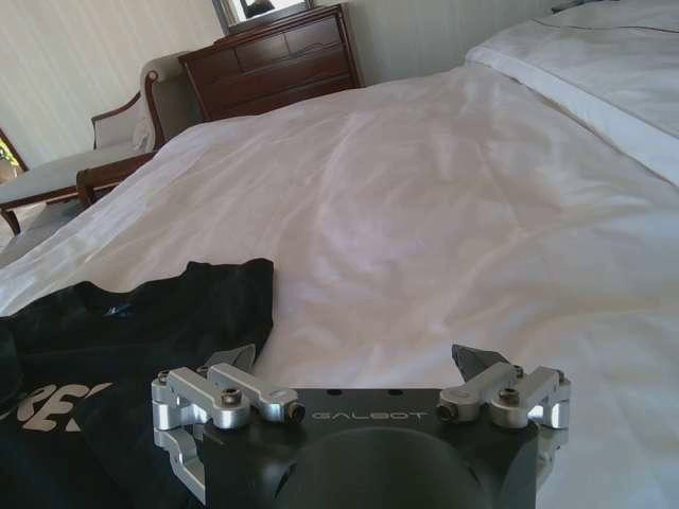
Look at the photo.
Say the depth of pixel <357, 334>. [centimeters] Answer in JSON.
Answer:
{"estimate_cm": 38.4}
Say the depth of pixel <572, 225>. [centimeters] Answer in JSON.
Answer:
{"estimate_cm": 41.0}
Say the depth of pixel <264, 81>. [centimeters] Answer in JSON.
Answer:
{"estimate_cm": 281.3}
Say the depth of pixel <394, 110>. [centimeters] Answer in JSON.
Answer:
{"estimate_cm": 92.3}
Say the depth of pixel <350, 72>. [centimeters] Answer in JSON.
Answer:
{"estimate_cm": 273.7}
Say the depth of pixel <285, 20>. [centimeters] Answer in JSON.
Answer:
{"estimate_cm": 262.5}
